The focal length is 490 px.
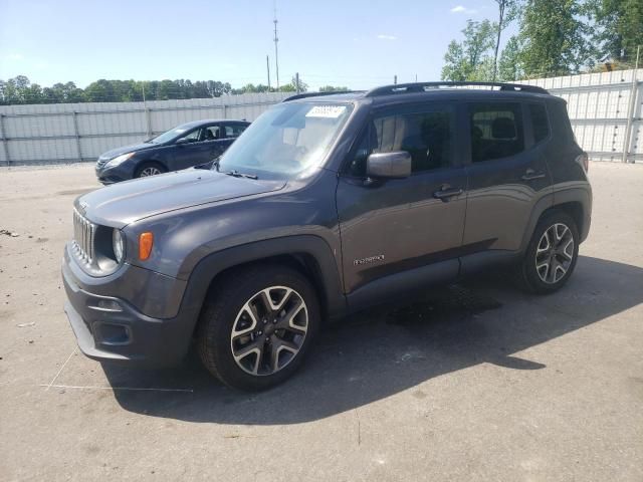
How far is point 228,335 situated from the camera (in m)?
2.91

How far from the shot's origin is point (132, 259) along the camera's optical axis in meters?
2.71

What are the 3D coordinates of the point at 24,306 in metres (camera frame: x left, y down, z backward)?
(2.88, 0.64, -4.71)

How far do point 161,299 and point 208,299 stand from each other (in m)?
0.30

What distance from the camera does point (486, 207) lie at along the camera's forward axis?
3984 mm

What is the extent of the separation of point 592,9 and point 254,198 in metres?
40.5

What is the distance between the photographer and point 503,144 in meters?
4.17

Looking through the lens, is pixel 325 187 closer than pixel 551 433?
No

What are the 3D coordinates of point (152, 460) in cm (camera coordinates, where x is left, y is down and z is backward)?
(87, 113, -251)

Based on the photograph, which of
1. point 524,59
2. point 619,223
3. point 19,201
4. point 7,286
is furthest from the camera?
point 524,59

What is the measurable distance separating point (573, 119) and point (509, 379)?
52.0ft

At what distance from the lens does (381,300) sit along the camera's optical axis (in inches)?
140

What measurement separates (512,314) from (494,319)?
0.22 meters

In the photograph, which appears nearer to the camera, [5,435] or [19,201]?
[5,435]

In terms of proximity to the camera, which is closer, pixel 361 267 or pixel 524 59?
pixel 361 267

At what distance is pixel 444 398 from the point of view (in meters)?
3.00

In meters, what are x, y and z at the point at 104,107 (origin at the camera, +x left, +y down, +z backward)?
(9.87, -6.07, -22.17)

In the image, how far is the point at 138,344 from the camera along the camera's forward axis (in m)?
2.75

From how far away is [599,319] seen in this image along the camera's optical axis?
411 cm

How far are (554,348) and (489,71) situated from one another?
40.8 metres

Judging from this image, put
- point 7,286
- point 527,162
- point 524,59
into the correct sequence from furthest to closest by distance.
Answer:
point 524,59 > point 7,286 > point 527,162

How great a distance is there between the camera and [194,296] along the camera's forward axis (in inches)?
109

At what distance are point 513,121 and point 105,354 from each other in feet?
12.1
